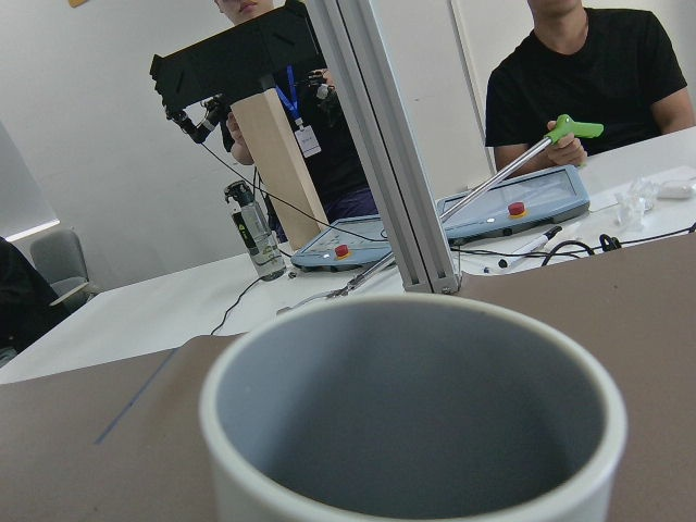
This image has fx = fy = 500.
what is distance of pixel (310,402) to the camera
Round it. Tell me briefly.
Its depth is about 14 centimetres.
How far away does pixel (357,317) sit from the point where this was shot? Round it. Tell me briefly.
About 15 centimetres.
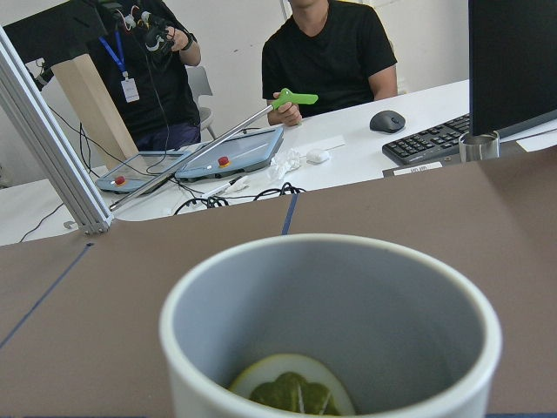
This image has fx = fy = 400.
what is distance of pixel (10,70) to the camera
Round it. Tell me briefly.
Its depth is about 62 centimetres.
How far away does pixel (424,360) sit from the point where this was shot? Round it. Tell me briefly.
About 12 centimetres.
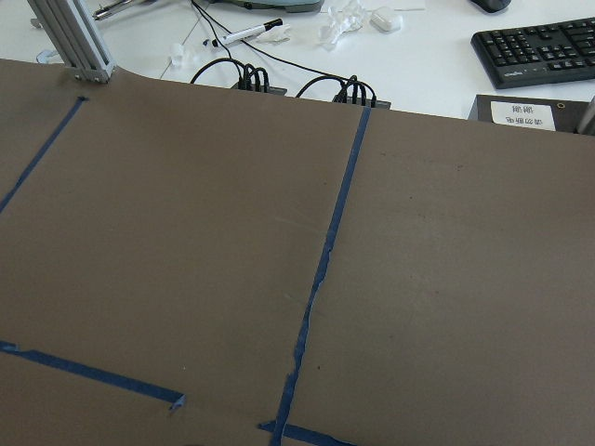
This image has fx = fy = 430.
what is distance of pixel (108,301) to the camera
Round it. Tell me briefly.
Its depth is about 44 centimetres.
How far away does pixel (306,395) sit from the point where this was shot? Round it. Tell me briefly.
About 38 centimetres.
